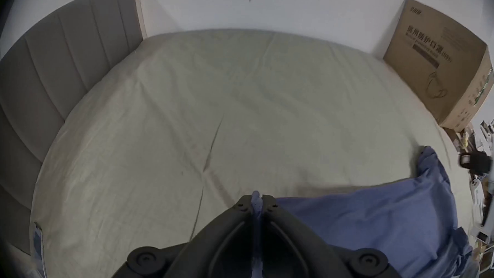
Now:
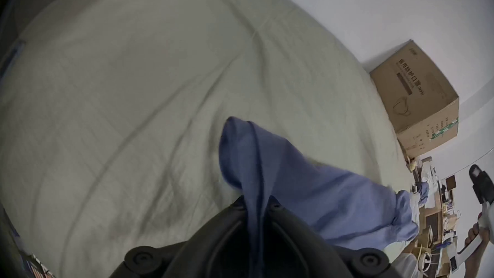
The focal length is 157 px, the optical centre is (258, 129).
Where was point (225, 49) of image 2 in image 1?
[160, 197]
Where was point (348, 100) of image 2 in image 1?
[369, 154]
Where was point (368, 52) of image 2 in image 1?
[372, 37]
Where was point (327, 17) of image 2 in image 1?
[311, 18]
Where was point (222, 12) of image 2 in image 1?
[162, 107]
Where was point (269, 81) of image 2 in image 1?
hidden
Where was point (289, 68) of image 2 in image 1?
[257, 176]
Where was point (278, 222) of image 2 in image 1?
on the gripper
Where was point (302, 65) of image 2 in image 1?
[282, 148]
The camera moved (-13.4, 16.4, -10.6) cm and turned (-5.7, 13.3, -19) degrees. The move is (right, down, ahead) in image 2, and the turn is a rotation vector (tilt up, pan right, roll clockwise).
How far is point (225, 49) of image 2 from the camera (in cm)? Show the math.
Match in image 1: (160, 197)
Lens distortion: too large to triangulate
Estimated depth ≈ 24.9 cm
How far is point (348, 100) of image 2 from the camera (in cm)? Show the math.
Match in image 1: (369, 154)
Lens distortion: too large to triangulate
Estimated depth ≈ 40.9 cm
